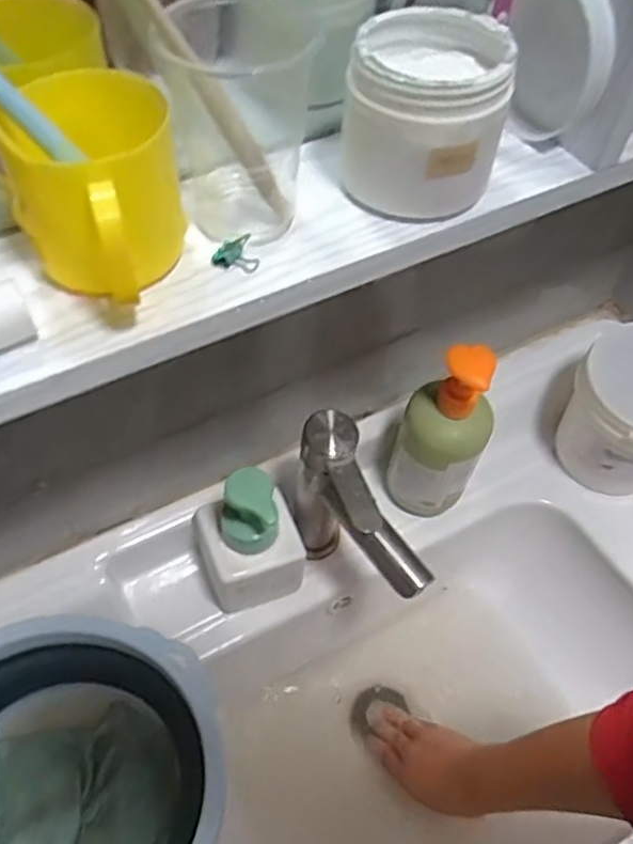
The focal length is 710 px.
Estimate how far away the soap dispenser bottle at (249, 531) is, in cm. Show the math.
Endpoints: (230, 474), (277, 599)
Actual size ≈ 10.8 cm
Size in pixels = √((277 − 230)² + (599 − 474)²) = 134 px
Depth = focal length × actual size ÷ size in pixels = 710 × 10.8 ÷ 134 = 57.2 cm
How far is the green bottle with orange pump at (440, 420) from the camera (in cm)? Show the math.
Endpoints: (485, 345), (403, 510)
Actual size ≈ 15.6 cm
Size in pixels = √((485 − 403)² + (510 − 345)²) = 184 px
Depth = focal length × actual size ÷ size in pixels = 710 × 15.6 ÷ 184 = 60.2 cm
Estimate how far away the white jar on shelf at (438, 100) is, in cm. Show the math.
Endpoints: (427, 7), (427, 222)
Actual size ≈ 10.6 cm
Size in pixels = 222 − 7 = 215 px
Depth = focal length × actual size ÷ size in pixels = 710 × 10.6 ÷ 215 = 35.0 cm
